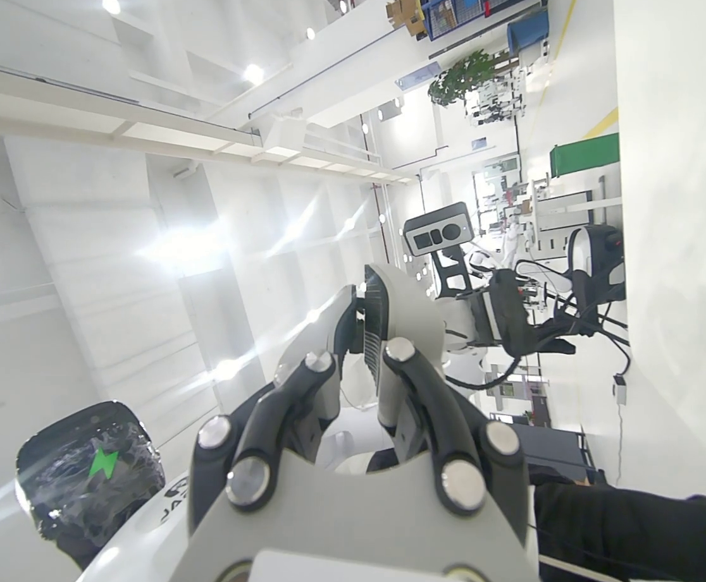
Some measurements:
At what distance from the camera does the surface at 110,54 appear?

approximately 3.78 meters

Tell me the distance from the viewpoint to the surface at 334,35.

approximately 4.85 meters

What's the depth to the surface at 213,282?

approximately 5.52 meters

Identify whichever of the surface at 603,376 and the surface at 127,273 lies farther from the camera.

the surface at 127,273

How far away from the viewer does the surface at 62,468 sit?

approximately 0.45 meters

What's the distance to the surface at 505,100 from the camera position?

approximately 5.21 meters

If I drew a straight line from the surface at 110,54 to the surface at 62,468, how long would it be?

approximately 5.59 meters

